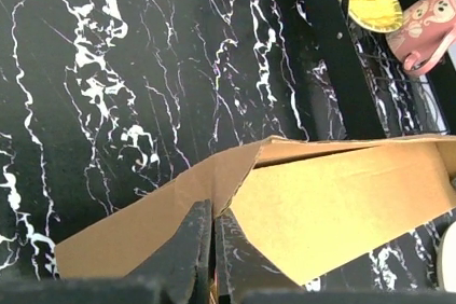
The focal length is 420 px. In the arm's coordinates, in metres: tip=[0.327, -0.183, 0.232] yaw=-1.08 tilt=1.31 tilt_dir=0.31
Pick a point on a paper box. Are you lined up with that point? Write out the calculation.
Paper box: at (372, 191)
Spot straight below the gripper: (55, 275)
Offset right in the image ≈ 0.126 m
Offset up in the image ≈ 0.039 m
Image right, in the arm's axes = (cos(yaw), sin(yaw)) = (cos(-1.08), sin(-1.08)) = (0.471, -0.882)
Image up, in the arm's axes = (-sin(yaw), cos(yaw)) = (0.882, 0.471)
Move = offset right × image right + offset up × image up = 0.126 × (0.471, -0.882) + 0.039 × (0.882, 0.471) = (0.094, -0.093) m
New position = tip + move = (0.327, -0.183) + (0.094, -0.093) = (0.421, -0.276) m
Distance to move = √(0.094² + (-0.093)²) = 0.132 m
Lined up (within 0.02 m)? 0.132 ≥ 0.02, so no
